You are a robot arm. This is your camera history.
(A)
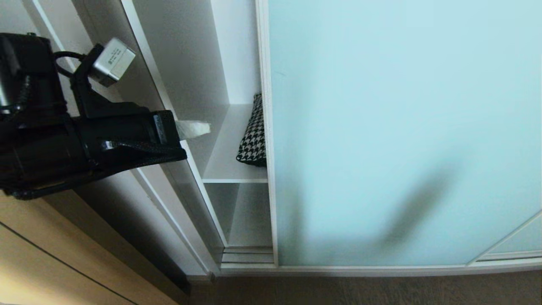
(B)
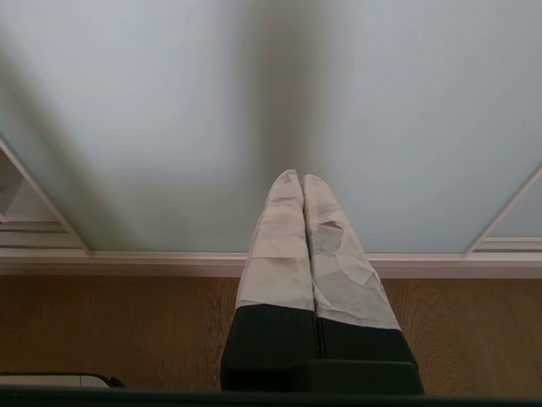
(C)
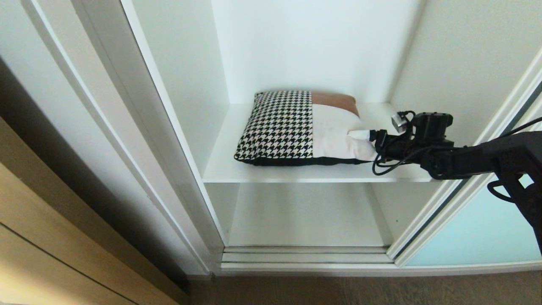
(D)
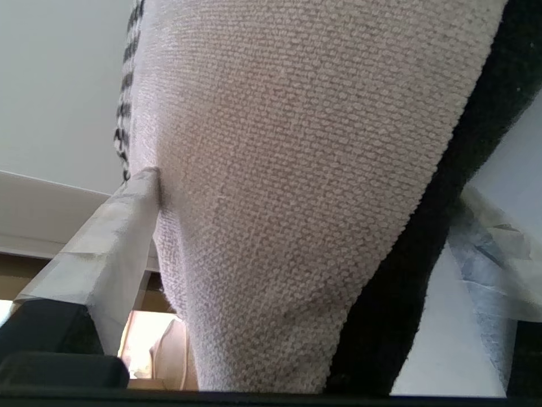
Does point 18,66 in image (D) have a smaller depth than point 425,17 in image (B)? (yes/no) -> no
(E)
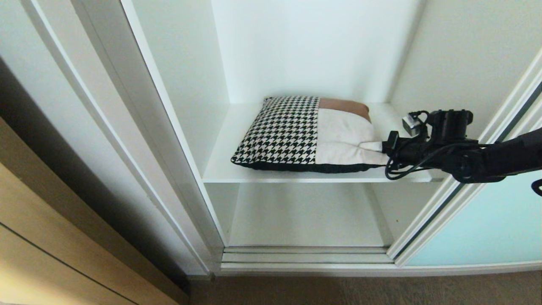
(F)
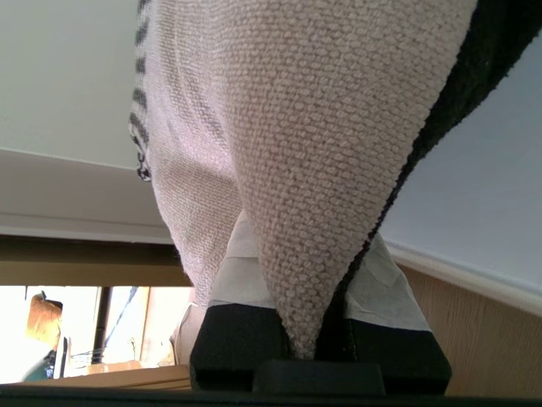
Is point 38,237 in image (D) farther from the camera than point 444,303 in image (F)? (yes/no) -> no
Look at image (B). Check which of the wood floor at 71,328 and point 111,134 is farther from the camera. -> the wood floor at 71,328
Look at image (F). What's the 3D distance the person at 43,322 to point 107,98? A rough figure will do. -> 2763 mm
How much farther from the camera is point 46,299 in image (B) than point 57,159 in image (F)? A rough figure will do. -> 284 mm
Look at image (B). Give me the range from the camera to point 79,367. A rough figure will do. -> 703 mm
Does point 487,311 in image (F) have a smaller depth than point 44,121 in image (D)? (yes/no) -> no
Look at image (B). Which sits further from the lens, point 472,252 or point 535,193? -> point 472,252
